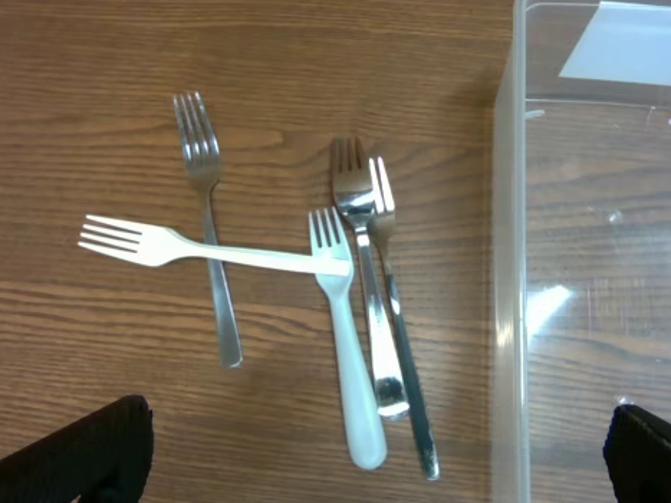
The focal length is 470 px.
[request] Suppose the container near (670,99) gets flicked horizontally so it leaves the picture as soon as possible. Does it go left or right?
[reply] right
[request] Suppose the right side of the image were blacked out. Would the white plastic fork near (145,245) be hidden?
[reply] no
